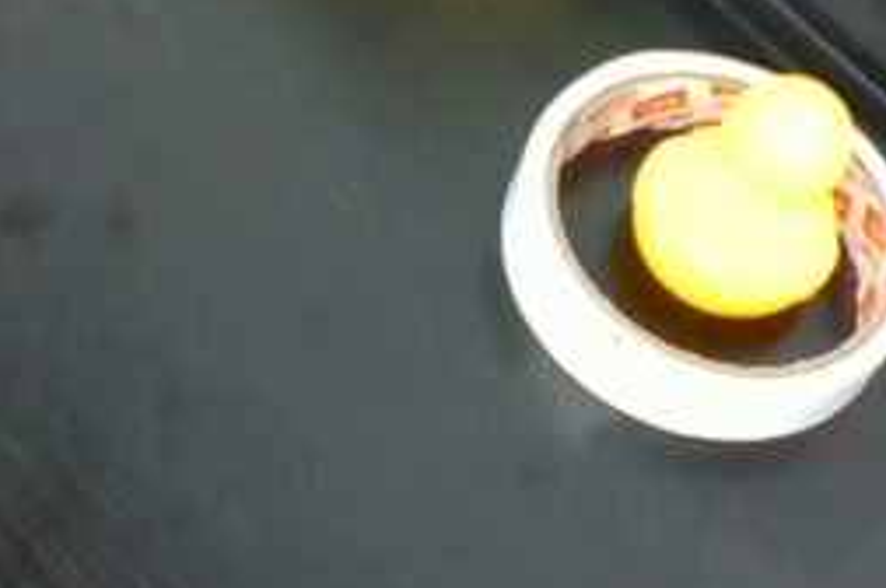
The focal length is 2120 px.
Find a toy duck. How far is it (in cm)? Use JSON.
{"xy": [733, 215], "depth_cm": 45.8}
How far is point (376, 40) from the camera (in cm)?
49.2
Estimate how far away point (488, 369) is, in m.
0.45
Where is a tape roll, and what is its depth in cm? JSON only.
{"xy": [670, 390], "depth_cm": 44.3}
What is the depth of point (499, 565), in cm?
42.2
